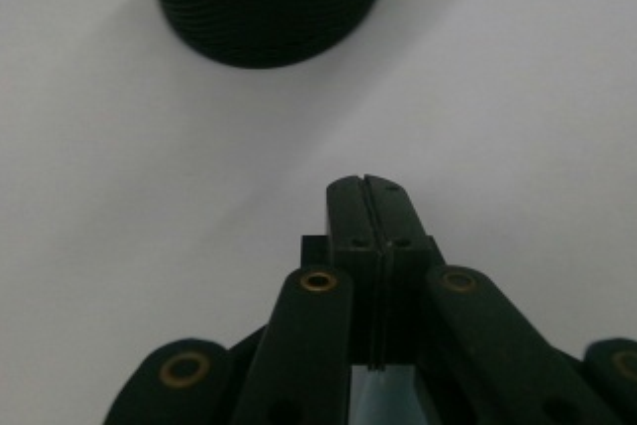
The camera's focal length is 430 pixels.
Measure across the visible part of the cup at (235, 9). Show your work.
True span ~ 6.6 cm
Edges: (163, 9), (368, 9)
Span in pixels = 368 - 163 = 205 px
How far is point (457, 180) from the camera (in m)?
0.126
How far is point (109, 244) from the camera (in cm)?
13.1
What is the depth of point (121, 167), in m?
0.138
